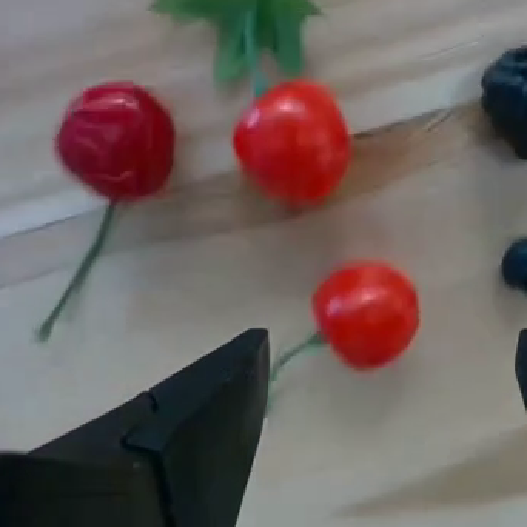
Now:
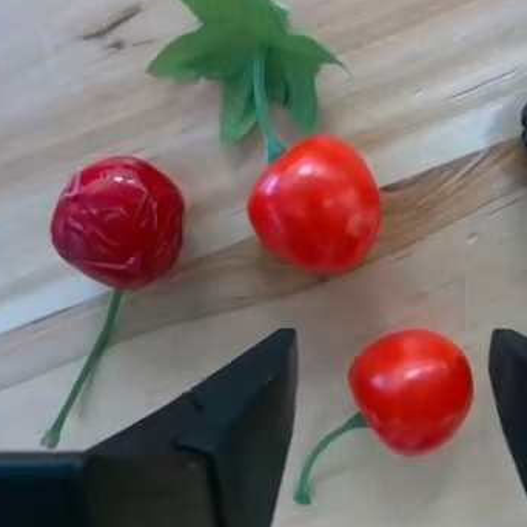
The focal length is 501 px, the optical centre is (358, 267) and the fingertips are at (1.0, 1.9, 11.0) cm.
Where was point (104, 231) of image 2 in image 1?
[103, 147]
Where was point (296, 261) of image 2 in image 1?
[273, 192]
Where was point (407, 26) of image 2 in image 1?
out of view
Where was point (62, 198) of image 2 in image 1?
[67, 112]
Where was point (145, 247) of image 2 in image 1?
[139, 165]
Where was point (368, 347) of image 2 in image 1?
[331, 275]
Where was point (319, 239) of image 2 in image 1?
[294, 174]
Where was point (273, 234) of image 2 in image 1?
[254, 166]
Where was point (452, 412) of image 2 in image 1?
[401, 333]
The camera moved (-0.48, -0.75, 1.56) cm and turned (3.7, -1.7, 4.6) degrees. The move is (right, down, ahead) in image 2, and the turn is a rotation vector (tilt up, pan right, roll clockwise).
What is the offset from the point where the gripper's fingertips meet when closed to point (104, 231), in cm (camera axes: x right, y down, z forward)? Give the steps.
In image 1: (103, 147)
Lens distortion: small
Without the rotation = (103, 147) rotated by (-3.7, 1.7, -4.6) degrees = (117, 202)
Disparity in y = 202 - 231 = -29 px
Pixels from centre = 202 - 267 = -65 px
Depth = (focal length × move down - pixels from centre × move ahead) / disparity = (501 × (-0.75) - (-65) × 1.56) / (-29) = (-375.75 - (-101.4)) / (-29) = -274.35 / (-29) = 9.5 cm
Right of the camera = (x - centre x) × depth / focal length = (104 - 358) × 9.5 / 501 = -4.8 cm
Down from the camera = (y - centre y) × depth / focal length = (231 - 267) × 9.5 / 501 = -0.7 cm
From the fingertips = (right, down, depth) - fingertips = (-4.8, -0.7, 9.5) - (1.0, 1.9, 11.0) = (-5.8, -2.6, -1.5) cm
Between the fingers? no
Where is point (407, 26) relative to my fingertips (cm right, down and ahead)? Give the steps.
In image 1: out of view, so can't triangulate
Depth by eye ≈ 10.6 cm
Right of the camera = (x - centre x) × depth / focal length = (407 - 358) × 10.6 / 501 = 1.0 cm
Down from the camera = (y - centre y) × depth / focal length = (26 - 267) × 10.6 / 501 = -5.1 cm
From the fingertips = (right, down, depth) - fingertips = (1.0, -5.1, 10.6) - (1.0, 1.9, 11.0) = (0.0, -7.0, -0.4) cm
Between the fingers? no
